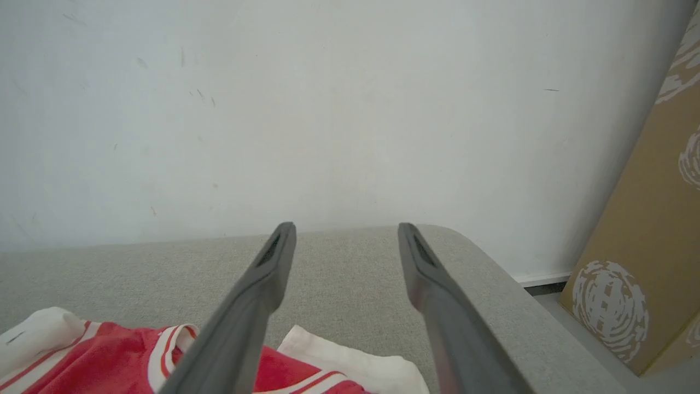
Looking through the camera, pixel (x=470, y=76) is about 48.8 cm away.
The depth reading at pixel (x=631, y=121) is 57.3 cm.
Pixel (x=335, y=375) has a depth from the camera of 19.2 cm.
